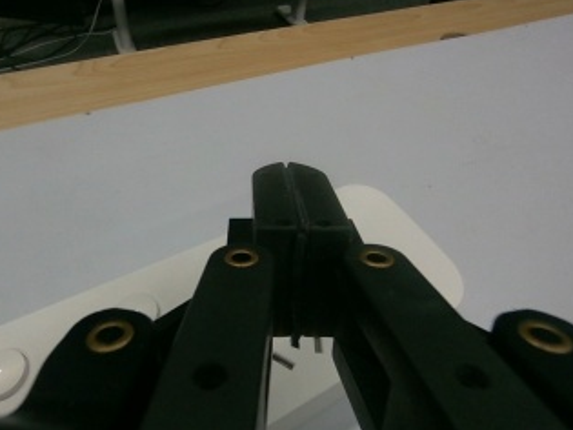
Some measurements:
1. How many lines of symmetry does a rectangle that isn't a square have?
It has two lines of symmetry, each passing through the midpoints of opposite sides.
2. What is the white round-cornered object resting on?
It is resting on the pale grey surface.
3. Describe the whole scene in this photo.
A black two-fingered gripper reaches over a pale grey surface with a light wood edge along its far side. Beneath the gripper is a white, round-cornered board or panel with a round white part at the left. Past the wood edge there is a dark area with some cables and pale legs.
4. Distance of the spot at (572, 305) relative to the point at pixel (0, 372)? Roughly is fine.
As the crow flies, the point at pixel (0, 372) to the spot at (572, 305) is 23 centimeters.
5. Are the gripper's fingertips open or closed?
Closed, or very nearly so
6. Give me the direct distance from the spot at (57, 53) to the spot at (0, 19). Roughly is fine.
The distance separating the spot at (57, 53) and the spot at (0, 19) is roughly 38 centimeters.
